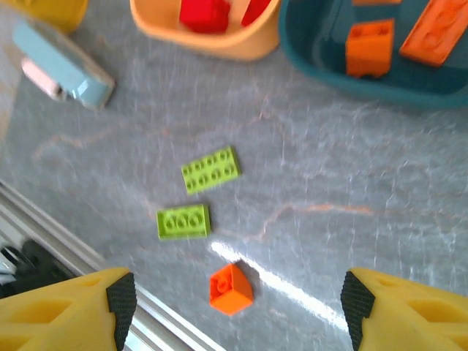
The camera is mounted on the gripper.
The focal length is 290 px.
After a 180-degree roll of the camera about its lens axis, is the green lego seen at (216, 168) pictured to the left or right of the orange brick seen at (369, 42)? Right
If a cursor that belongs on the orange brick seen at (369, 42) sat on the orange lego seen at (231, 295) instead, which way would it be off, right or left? Left
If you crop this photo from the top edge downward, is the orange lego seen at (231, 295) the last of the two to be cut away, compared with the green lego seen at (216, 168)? Yes
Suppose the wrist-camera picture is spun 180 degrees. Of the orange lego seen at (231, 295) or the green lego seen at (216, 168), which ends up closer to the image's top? The orange lego
